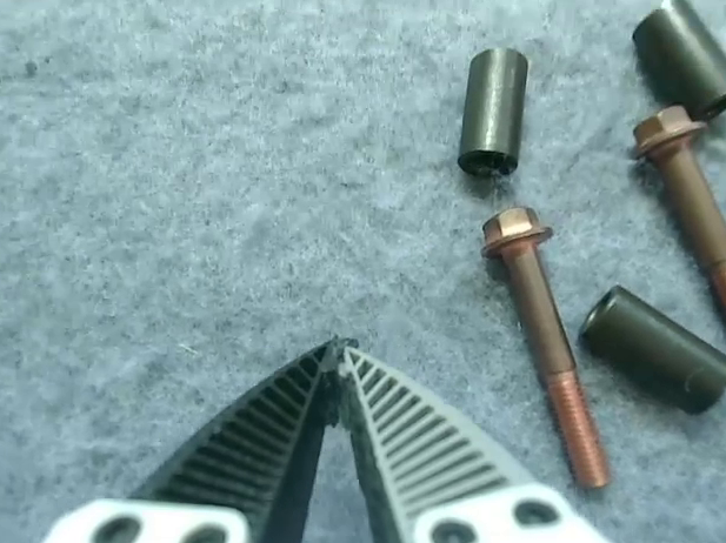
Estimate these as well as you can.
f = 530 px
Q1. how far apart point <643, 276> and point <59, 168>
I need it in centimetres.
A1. 18.7 centimetres

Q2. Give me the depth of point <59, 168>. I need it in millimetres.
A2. 177 millimetres

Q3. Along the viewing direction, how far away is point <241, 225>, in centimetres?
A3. 16.7 centimetres

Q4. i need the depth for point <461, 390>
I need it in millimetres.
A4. 149 millimetres

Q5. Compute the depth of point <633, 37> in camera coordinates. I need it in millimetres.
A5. 170 millimetres

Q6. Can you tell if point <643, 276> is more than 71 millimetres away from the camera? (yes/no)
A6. yes

